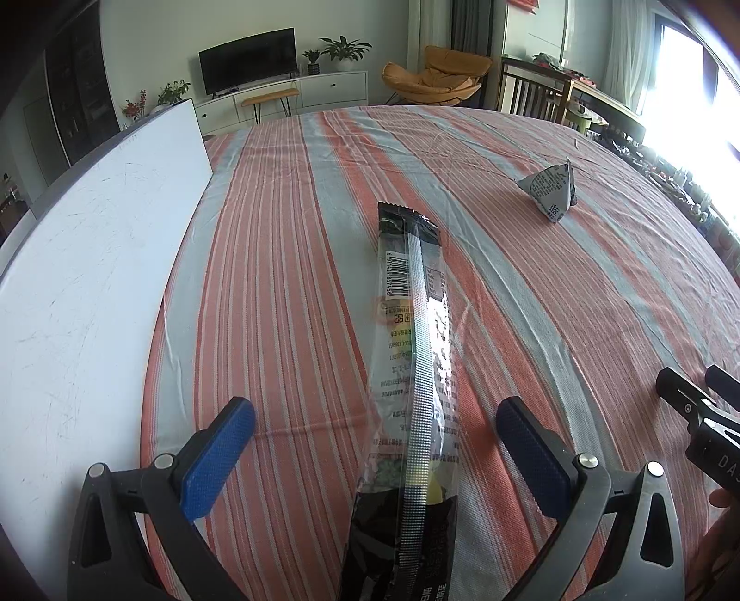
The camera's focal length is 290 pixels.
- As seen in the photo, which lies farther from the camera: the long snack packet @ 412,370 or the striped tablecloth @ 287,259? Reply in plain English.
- The more distant is the striped tablecloth.
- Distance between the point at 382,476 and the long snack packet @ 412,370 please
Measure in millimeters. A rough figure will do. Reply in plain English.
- Around 40 millimeters.
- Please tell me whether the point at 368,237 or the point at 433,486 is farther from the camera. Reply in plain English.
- That's the point at 368,237.
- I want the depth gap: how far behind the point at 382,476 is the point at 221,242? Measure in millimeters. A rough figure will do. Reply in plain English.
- Just about 97 millimeters.
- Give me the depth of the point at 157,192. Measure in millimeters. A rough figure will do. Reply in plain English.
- Roughly 141 millimeters.
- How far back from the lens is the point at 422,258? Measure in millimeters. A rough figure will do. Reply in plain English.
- Roughly 140 millimeters from the viewpoint.
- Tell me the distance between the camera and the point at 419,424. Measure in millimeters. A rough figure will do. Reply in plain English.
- I'd say 88 millimeters.
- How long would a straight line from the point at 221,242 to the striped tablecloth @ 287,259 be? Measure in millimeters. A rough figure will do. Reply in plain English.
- Roughly 61 millimeters in a straight line.
